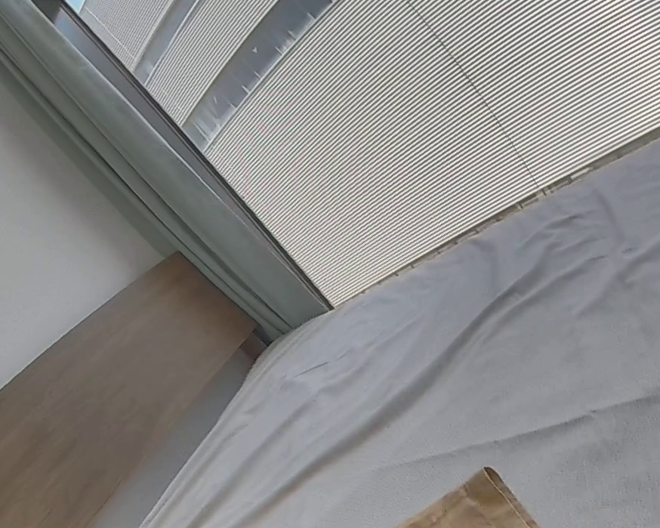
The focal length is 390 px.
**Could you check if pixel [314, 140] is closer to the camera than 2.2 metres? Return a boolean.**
true

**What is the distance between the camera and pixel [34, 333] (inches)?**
36.5 inches

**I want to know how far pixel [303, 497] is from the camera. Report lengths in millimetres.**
465 millimetres

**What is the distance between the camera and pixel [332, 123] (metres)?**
1.100 metres

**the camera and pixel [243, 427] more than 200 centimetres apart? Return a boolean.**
false

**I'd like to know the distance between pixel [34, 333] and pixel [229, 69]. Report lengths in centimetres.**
94.2 centimetres

